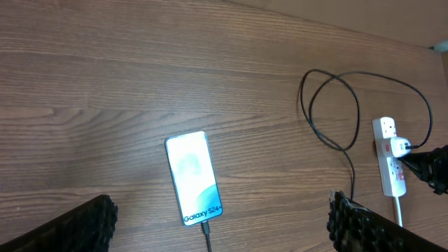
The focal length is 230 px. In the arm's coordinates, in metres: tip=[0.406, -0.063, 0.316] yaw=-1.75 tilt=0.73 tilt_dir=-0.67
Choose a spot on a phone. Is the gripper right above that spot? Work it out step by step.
Phone: pixel (187, 146)
Where the gripper would land: (150, 176)
Gap right in the image ≈ 0.061 m
Gap up in the image ≈ 0.053 m
Image right, in the arm's axes = (cos(yaw), sin(yaw)) = (cos(-1.75), sin(-1.75)) = (-0.178, -0.984)
Image up, in the arm's axes = (-sin(yaw), cos(yaw)) = (0.984, -0.178)
Move = gap right × image right + gap up × image up = 0.061 × (-0.178, -0.984) + 0.053 × (0.984, -0.178) = (0.041, -0.069) m
New position = tip + move = (0.406, -0.063) + (0.041, -0.069) = (0.447, -0.132) m
Distance to move = √(0.041² + (-0.069)²) = 0.080 m
Lined up (within 0.02 m)? 0.080 ≥ 0.02, so no
